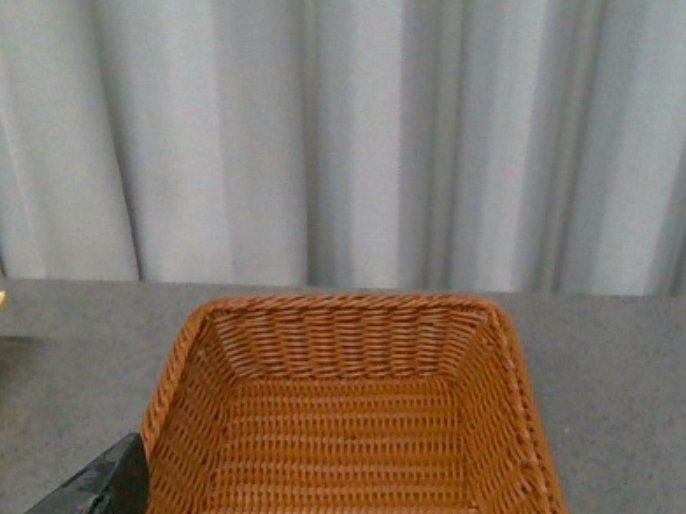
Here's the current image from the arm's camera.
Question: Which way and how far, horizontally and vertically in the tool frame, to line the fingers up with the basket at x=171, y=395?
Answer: left: 13.3 centimetres, then down: 21.0 centimetres

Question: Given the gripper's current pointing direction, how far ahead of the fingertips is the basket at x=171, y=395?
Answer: 27.9 centimetres

